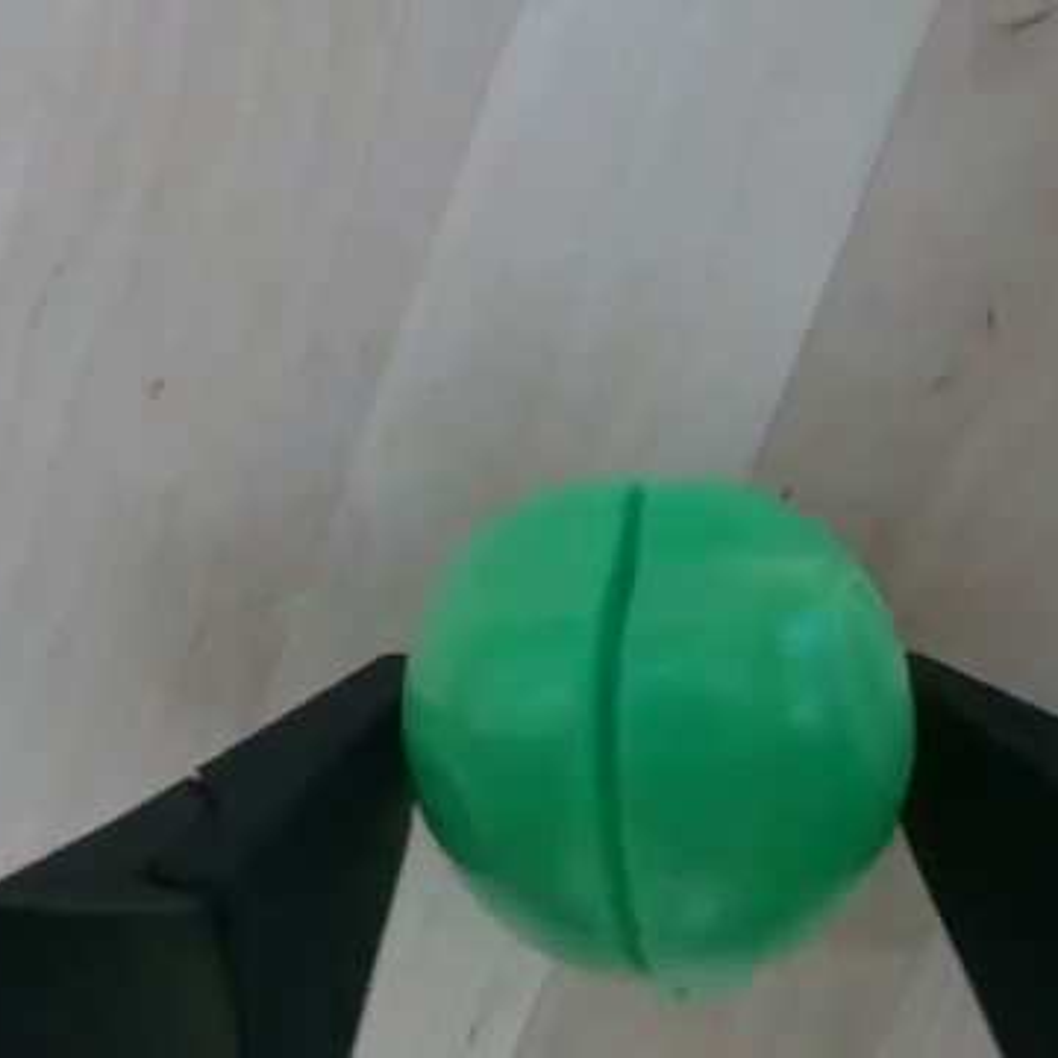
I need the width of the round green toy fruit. 1.8 inches
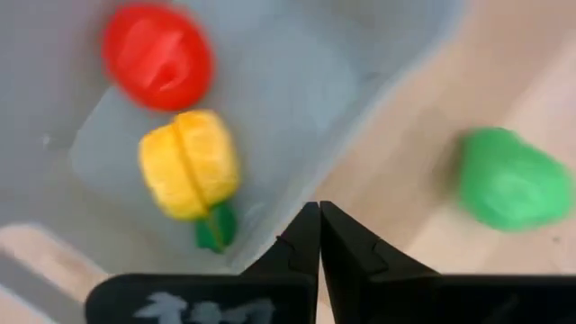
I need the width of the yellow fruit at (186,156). 2.1 inches
